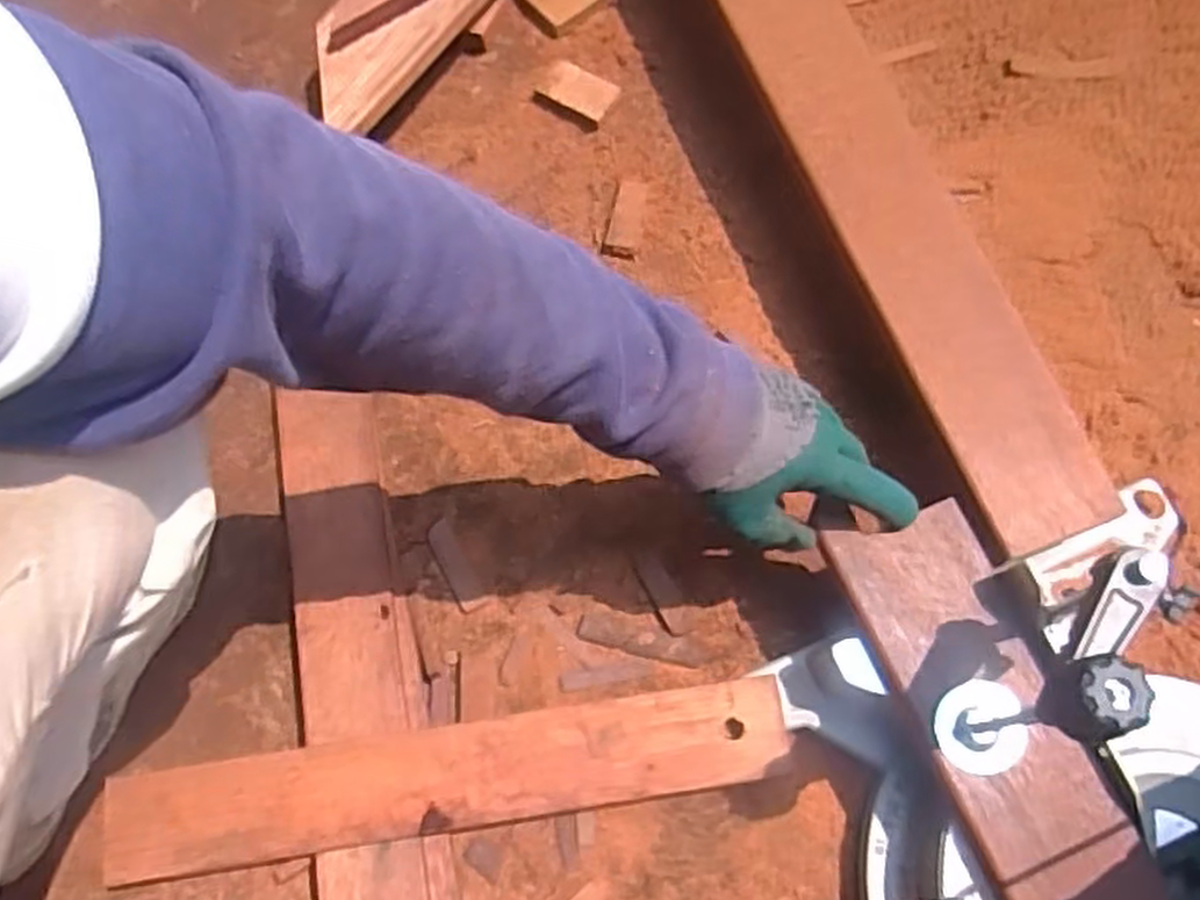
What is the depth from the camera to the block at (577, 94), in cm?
76.0
